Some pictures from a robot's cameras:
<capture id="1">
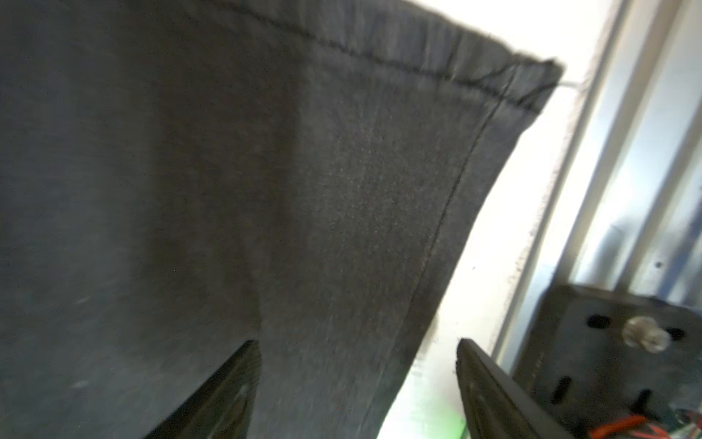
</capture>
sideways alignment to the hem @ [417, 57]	Right 0.022 m
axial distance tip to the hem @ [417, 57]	0.036 m
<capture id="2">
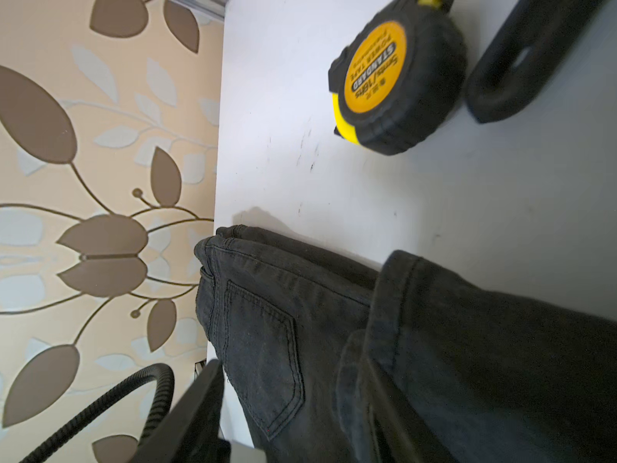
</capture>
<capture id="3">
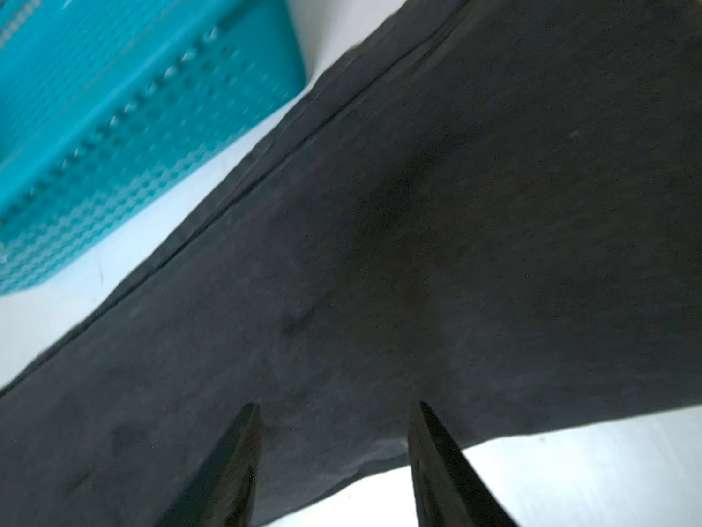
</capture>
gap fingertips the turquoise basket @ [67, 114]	0.129 m
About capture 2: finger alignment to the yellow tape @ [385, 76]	Right 0.047 m, up 0.091 m
